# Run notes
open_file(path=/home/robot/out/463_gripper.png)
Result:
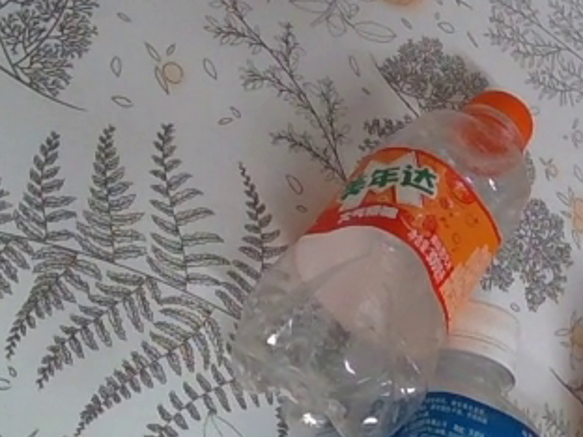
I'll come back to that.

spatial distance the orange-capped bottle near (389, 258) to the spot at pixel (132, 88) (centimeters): 11
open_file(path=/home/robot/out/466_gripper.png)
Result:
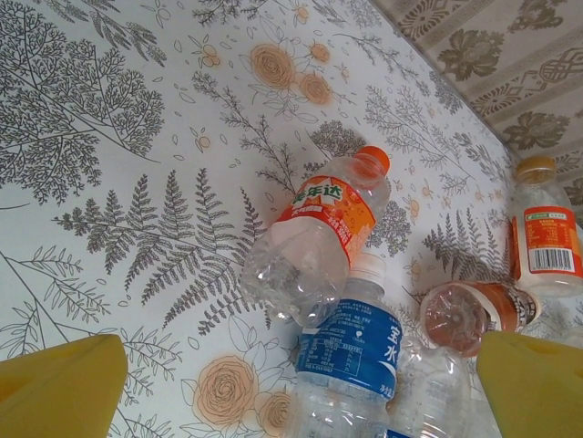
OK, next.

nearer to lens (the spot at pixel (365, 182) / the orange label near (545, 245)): spot at pixel (365, 182)
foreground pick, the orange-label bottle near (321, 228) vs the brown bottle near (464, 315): orange-label bottle
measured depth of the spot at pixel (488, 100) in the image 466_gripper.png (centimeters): 45
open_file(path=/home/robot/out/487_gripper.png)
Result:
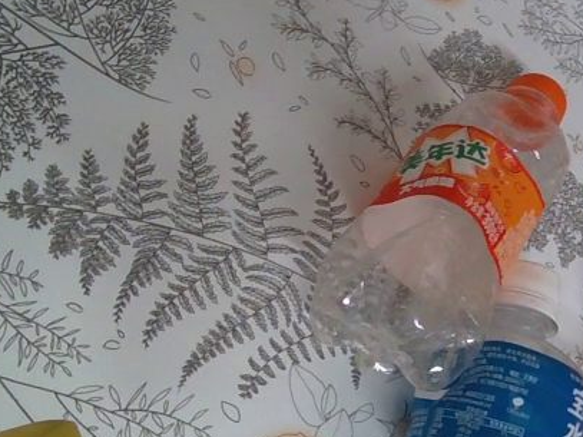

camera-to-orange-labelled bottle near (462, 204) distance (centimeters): 18
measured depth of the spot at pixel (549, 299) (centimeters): 21
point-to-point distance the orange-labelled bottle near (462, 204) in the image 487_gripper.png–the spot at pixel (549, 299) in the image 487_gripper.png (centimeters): 7
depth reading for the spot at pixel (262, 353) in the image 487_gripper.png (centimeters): 20
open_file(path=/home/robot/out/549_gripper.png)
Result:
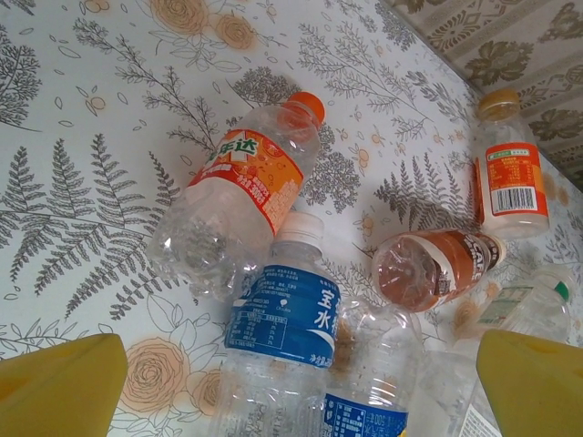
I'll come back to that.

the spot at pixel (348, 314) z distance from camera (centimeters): 24
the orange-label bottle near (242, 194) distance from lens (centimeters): 18
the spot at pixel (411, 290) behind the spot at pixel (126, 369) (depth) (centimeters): 16
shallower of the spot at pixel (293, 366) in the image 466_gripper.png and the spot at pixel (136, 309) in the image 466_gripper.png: spot at pixel (136, 309) in the image 466_gripper.png
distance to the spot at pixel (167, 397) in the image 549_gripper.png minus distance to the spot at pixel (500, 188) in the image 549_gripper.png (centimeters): -15
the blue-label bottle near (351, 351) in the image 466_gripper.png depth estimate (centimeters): 20
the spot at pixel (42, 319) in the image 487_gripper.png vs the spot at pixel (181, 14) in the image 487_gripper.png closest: spot at pixel (42, 319) in the image 487_gripper.png
